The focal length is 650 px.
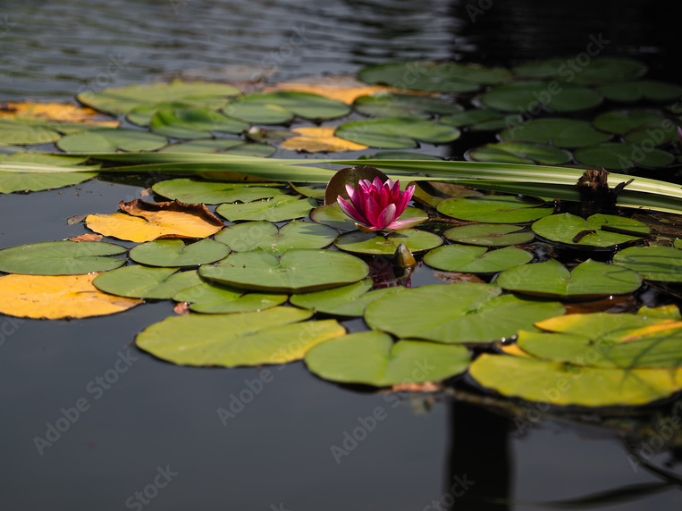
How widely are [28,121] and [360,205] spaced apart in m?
1.93

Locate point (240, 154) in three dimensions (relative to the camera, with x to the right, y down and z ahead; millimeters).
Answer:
(-420, -421, 2713)

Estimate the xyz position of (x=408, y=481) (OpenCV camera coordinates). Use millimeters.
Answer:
(130, 440, 1277)

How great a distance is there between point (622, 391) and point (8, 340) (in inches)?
57.2

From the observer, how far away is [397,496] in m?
1.24

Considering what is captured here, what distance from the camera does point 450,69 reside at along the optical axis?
4.12 metres

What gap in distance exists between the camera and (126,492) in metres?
1.23

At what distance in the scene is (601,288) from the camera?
1.77 m

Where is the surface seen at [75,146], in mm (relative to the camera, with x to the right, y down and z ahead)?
(-1152, -471, 2778)

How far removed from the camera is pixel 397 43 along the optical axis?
503 centimetres

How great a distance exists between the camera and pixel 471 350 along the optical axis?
1553 millimetres

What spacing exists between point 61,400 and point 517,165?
170 centimetres

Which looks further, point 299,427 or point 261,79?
point 261,79

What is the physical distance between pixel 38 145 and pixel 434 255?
1.92m

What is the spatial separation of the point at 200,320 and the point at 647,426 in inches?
41.0

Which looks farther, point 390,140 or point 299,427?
point 390,140

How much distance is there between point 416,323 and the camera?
1.62 m

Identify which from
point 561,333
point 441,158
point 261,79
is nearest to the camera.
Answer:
point 561,333

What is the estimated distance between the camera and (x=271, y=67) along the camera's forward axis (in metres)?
4.30

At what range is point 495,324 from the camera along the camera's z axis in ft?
5.32

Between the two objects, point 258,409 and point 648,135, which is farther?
point 648,135

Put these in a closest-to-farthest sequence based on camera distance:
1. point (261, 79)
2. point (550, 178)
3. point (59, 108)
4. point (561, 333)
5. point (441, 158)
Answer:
point (561, 333) < point (550, 178) < point (441, 158) < point (59, 108) < point (261, 79)

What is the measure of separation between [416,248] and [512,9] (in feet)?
16.7
